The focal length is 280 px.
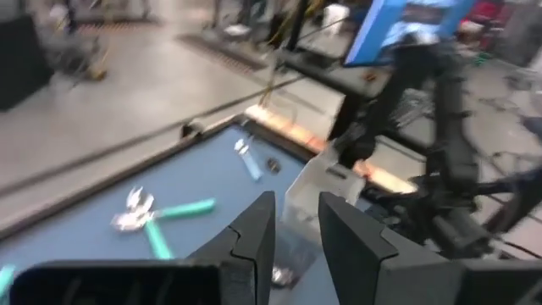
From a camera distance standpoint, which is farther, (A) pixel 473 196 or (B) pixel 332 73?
(B) pixel 332 73

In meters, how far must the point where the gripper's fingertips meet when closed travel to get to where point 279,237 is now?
0.488

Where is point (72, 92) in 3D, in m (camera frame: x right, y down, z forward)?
(-1.705, -0.530, 2.301)

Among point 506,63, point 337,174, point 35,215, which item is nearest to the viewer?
point 35,215

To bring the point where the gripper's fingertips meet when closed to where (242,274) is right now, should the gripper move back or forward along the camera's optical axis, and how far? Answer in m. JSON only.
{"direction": "back", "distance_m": 0.064}

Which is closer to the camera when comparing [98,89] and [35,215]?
[35,215]

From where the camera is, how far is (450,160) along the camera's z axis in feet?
1.420

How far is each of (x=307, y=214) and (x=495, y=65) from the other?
445.4cm

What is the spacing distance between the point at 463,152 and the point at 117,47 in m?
3.726

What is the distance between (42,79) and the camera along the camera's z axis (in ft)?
7.368

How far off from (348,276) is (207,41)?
4506 mm

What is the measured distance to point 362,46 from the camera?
0.834 meters

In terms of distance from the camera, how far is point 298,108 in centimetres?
298.8

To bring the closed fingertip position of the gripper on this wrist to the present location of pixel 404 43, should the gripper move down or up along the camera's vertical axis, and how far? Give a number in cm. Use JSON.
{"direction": "up", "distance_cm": 23.7}

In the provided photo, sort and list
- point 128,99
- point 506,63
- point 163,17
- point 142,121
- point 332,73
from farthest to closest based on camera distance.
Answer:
1. point 163,17
2. point 506,63
3. point 128,99
4. point 142,121
5. point 332,73

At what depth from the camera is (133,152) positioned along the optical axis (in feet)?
6.242

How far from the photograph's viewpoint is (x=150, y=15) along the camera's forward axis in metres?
4.352

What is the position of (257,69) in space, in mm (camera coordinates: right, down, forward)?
(-210, -1147, 3683)

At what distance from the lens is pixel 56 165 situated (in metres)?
1.659

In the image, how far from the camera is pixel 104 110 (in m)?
2.207

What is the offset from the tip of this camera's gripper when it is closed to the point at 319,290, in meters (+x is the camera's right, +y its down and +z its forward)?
(0.075, 0.229, 0.393)

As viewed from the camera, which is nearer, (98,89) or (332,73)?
(332,73)

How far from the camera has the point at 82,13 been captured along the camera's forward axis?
11.025ft

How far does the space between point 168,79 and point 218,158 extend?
2491 millimetres

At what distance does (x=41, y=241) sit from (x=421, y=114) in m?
1.244

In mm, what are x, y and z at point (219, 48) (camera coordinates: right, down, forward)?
(-782, -1551, 3981)

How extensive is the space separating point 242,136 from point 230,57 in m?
3.287
